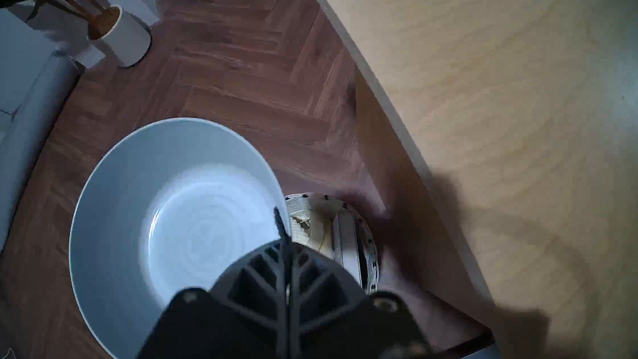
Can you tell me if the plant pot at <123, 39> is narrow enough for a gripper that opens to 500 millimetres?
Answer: yes
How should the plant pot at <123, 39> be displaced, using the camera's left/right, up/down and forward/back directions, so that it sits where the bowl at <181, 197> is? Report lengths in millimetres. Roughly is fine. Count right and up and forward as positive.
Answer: +669, -594, -970
